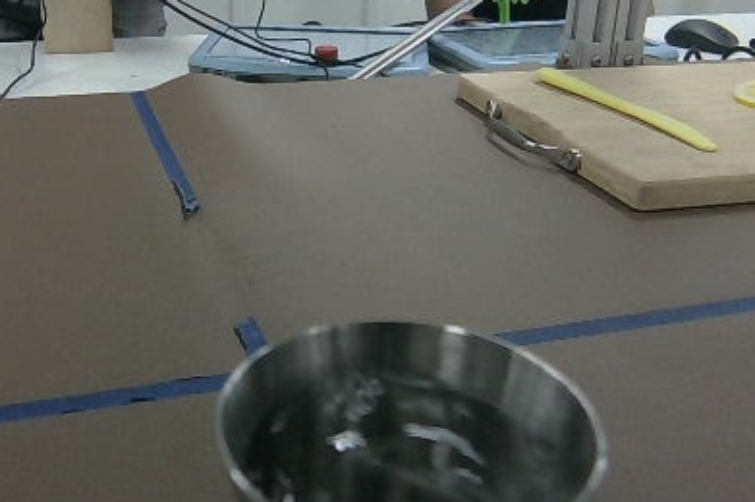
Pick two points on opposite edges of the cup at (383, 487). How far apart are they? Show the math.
Physical span ≈ 5.5 cm
Opposite edges: (234, 487), (595, 487)
Span in the image = 595 − 234 = 361 px
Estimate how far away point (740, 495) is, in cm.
27.4
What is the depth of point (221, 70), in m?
1.102
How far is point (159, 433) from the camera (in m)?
0.297
